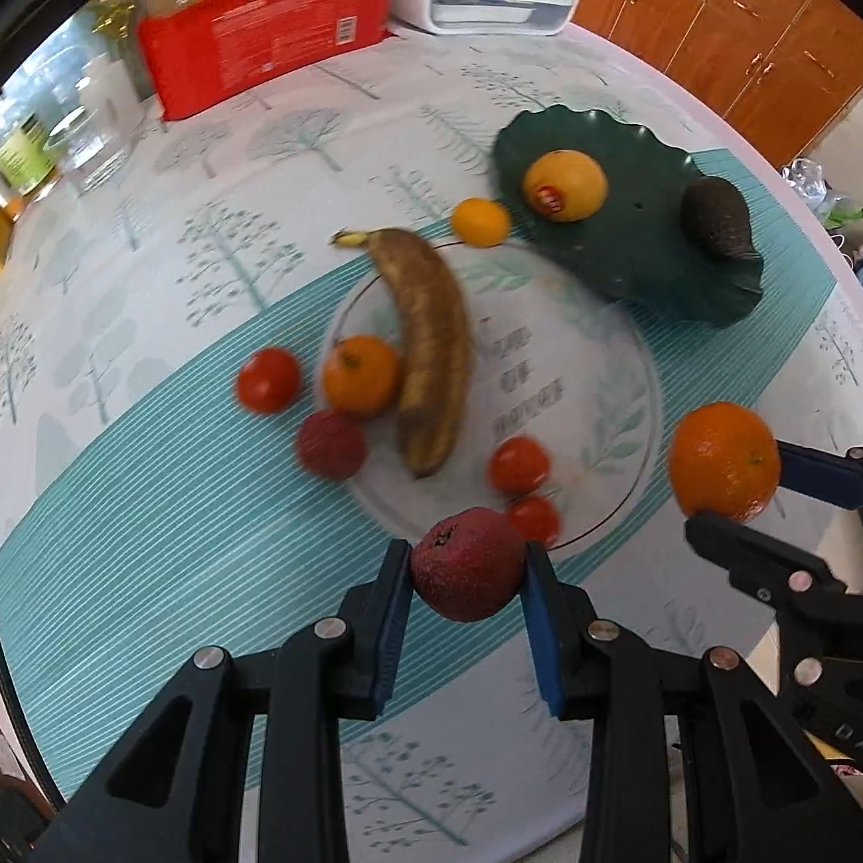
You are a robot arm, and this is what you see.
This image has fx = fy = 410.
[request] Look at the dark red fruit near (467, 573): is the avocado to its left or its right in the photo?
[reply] right
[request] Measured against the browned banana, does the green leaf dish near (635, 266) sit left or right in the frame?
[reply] right
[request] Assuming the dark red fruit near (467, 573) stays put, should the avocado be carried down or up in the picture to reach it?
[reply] down
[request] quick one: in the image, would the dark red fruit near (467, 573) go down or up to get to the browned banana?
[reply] up
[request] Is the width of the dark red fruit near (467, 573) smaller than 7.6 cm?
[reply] yes
